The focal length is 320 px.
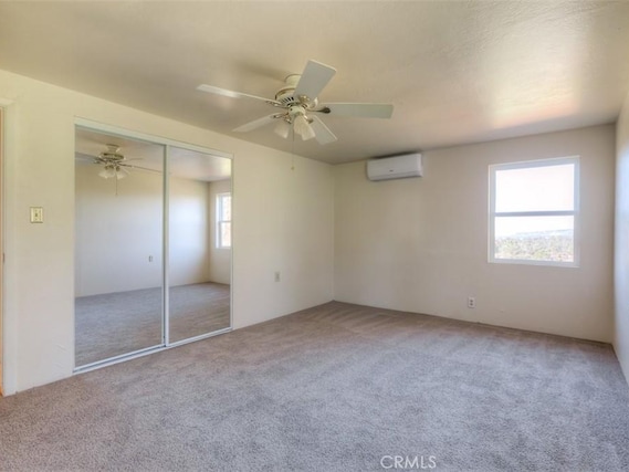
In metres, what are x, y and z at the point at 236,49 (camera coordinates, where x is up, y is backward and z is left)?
(1.18, -2.03, 0.49)

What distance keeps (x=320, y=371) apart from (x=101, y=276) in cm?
277

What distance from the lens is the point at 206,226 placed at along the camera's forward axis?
4.14 m

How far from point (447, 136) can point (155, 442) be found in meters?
4.02

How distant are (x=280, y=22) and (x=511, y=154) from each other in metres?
3.44

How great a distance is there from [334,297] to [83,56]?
4544 millimetres

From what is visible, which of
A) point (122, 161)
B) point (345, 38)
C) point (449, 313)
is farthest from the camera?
point (449, 313)

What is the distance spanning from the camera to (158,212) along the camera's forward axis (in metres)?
3.51

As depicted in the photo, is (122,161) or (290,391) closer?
(290,391)

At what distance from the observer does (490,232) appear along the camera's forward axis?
4.14 metres

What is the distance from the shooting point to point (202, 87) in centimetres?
196

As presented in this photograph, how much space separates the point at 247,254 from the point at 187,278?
0.80m

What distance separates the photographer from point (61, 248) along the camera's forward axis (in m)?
2.63

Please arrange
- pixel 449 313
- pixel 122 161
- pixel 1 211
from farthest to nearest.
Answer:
1. pixel 449 313
2. pixel 122 161
3. pixel 1 211

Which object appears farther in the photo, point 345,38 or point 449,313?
point 449,313

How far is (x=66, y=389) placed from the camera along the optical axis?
2452 millimetres

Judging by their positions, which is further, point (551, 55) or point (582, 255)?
point (582, 255)

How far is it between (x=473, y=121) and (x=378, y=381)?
2731mm

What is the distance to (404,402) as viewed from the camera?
2264 mm

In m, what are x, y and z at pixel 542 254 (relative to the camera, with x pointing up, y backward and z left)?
(-0.23, -3.84, -2.74)

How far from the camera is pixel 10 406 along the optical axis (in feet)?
7.29

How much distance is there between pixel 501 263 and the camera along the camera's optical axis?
4048 mm

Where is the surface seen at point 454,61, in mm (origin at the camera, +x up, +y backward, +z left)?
(1172, -2145, -943)
